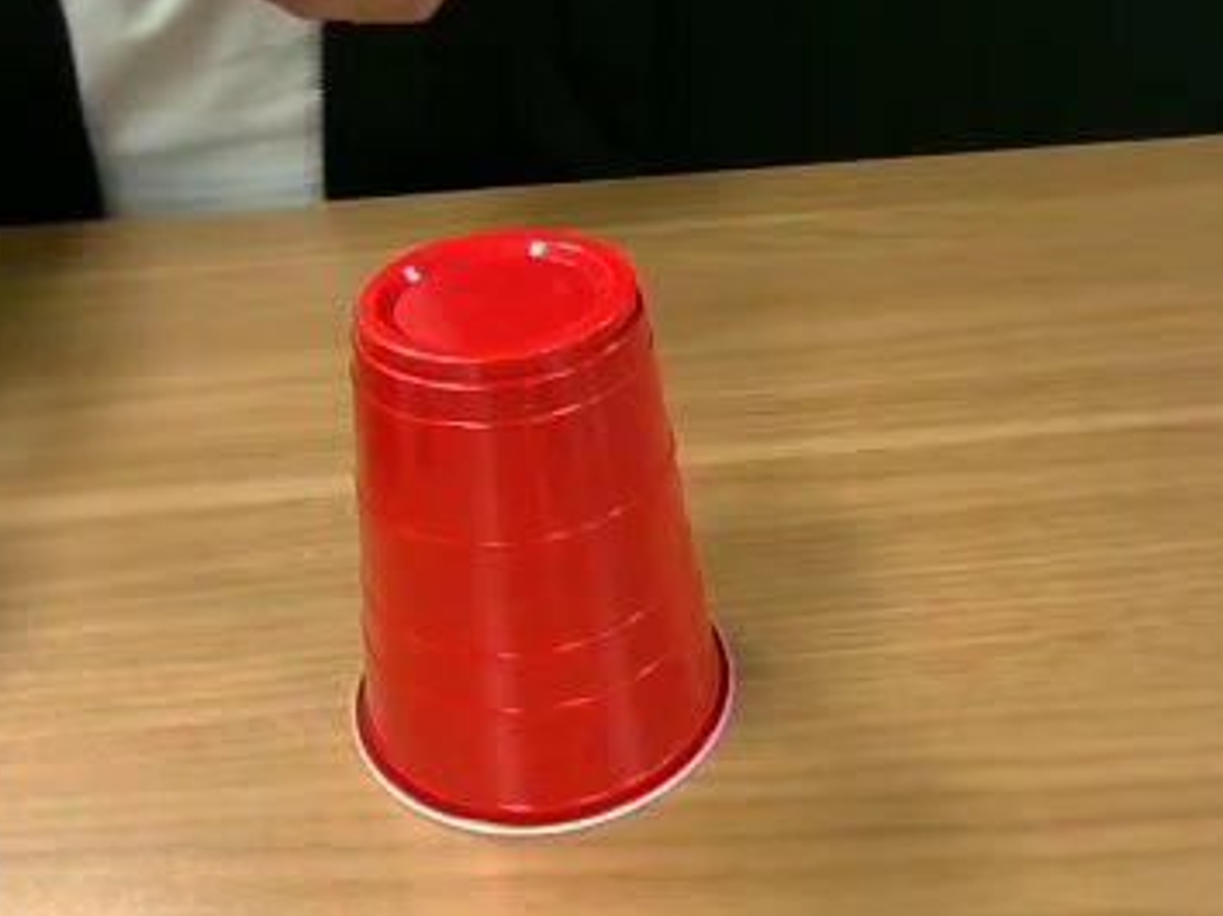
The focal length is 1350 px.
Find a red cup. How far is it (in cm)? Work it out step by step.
Position in the image: (547, 682)
Opposite edges: (539, 232), (545, 830)
Apparent size = √((545 − 539)² + (830 − 232)²) = 598 px
True size ≈ 13.6 cm
Depth = focal length × true size / apparent size = 1350 × 13.6 / 598 = 30.7 cm
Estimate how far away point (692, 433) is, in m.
0.44
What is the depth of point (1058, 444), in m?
0.43
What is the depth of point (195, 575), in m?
0.40
